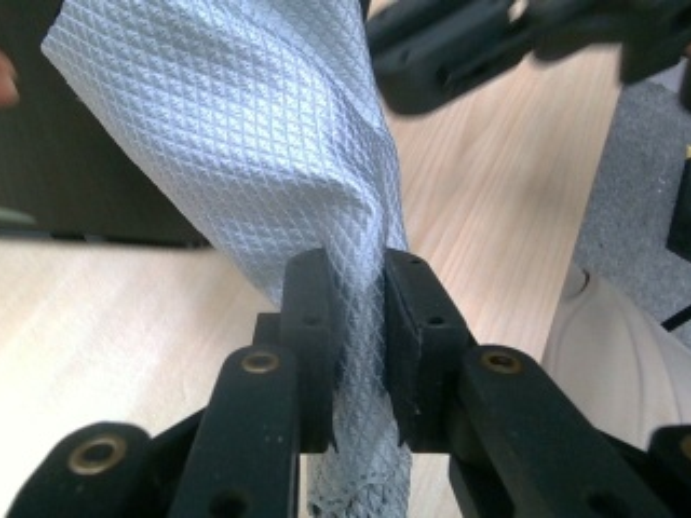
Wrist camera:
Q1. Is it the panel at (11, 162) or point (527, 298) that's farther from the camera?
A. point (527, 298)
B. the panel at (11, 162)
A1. A

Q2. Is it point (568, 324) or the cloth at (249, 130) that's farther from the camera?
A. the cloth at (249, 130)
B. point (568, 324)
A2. B

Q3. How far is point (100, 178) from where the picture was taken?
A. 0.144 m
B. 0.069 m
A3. A

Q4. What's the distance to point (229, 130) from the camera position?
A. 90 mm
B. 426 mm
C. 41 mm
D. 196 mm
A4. A

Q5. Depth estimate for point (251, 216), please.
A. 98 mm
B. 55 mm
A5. A

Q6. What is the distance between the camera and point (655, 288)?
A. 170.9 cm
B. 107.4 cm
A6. B

